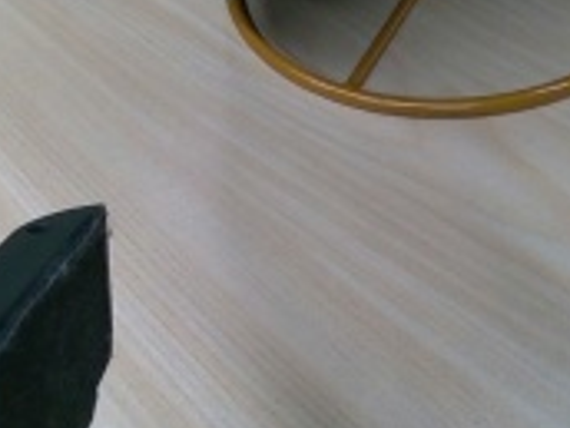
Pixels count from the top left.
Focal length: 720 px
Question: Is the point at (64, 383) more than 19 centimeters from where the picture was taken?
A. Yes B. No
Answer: B

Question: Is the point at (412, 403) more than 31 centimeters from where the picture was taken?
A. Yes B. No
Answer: B

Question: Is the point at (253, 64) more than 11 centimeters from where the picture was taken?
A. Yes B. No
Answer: A

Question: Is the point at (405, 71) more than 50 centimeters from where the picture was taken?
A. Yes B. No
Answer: B

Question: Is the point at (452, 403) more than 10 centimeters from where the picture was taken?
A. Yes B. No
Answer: A

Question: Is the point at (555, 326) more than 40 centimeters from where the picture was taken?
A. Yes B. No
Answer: B

